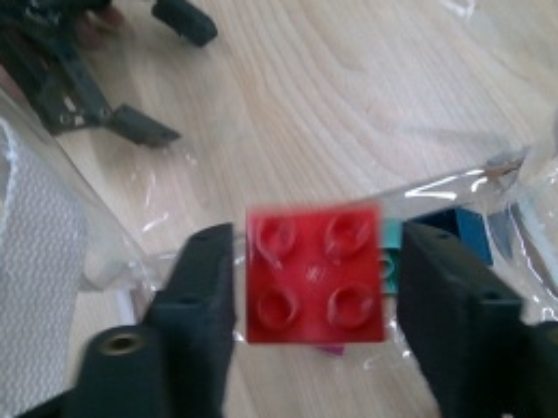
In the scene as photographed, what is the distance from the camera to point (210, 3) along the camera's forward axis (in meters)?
0.34

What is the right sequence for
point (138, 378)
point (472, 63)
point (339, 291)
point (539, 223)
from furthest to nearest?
point (472, 63), point (539, 223), point (339, 291), point (138, 378)

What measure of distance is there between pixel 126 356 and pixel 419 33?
0.32 m

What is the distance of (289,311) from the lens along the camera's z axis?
0.09 m

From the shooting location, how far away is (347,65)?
1.041ft

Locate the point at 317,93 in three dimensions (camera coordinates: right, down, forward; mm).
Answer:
(25, -75, 311)

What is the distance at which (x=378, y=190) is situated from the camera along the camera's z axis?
28.7 centimetres

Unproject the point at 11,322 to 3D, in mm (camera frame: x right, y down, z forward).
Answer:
(-69, 29, 118)

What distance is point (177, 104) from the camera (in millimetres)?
311

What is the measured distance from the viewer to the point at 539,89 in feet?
1.01

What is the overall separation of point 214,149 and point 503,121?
186 millimetres

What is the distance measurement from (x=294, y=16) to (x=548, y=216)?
0.695ft

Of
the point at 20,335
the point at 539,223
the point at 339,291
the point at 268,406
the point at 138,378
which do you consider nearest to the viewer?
the point at 138,378

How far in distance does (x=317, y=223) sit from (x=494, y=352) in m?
0.04

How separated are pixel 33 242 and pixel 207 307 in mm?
72

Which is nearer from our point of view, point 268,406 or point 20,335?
point 20,335

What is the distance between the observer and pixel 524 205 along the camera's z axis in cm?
27.9

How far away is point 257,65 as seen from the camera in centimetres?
31.9

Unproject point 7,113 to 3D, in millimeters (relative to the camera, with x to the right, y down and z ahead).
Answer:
(-73, -26, 126)

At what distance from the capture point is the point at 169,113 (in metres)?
0.31

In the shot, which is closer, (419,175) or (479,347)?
(479,347)

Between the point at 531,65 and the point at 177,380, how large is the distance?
328 mm

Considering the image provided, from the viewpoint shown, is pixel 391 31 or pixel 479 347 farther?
pixel 391 31
